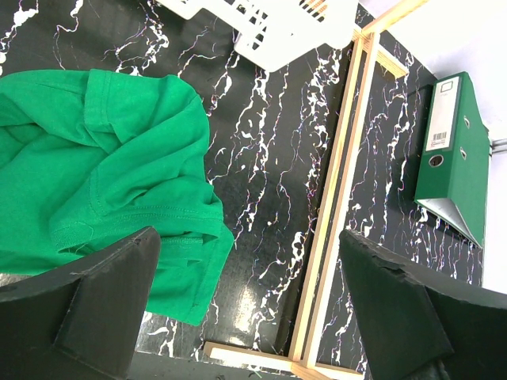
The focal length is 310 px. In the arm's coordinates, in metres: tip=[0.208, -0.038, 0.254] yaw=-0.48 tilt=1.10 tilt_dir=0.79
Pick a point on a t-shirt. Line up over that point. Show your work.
T-shirt: at (104, 148)
Spot straight below the gripper: (145, 235)
Offset right in the picture ≈ -0.055 m
Offset up in the picture ≈ 0.083 m
Picture right, in the arm's axes = (cos(yaw), sin(yaw)) = (cos(-0.48), sin(-0.48)) = (0.887, -0.462)
Picture up, in the arm's axes = (-sin(yaw), cos(yaw)) = (0.462, 0.887)
Move = offset right × picture right + offset up × picture up = -0.055 × (0.887, -0.462) + 0.083 × (0.462, 0.887) = (-0.010, 0.099) m
Target = tip + move = (0.208, -0.038) + (-0.010, 0.099) = (0.198, 0.061) m
Distance to move = √((-0.010)² + 0.099²) = 0.100 m
Lined up to begin with (within 0.02 m)? 0.100 ≥ 0.02, so no
